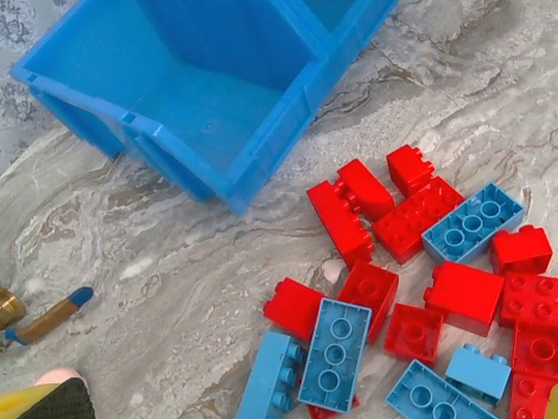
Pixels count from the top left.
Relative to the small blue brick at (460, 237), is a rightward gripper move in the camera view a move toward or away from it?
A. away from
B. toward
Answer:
B.
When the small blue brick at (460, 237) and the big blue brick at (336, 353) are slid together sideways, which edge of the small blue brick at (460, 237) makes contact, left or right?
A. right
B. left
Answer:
B.
